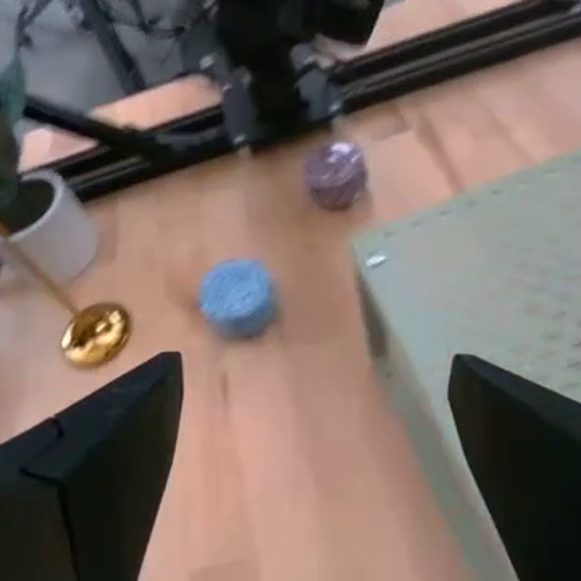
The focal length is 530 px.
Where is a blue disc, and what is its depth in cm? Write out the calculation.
Position in the image: (238, 299)
Edge pixels: (232, 261), (240, 338)
Size in pixels = √((240 − 232)² + (338 − 261)²) = 77 px
True size ≈ 6.4 cm
Depth = focal length × true size / size in pixels = 530 × 6.4 / 77 = 44.1 cm
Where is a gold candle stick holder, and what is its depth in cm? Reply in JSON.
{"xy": [99, 330], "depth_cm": 47.5}
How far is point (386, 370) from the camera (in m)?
0.394
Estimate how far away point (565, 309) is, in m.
0.241
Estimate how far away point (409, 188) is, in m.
0.495
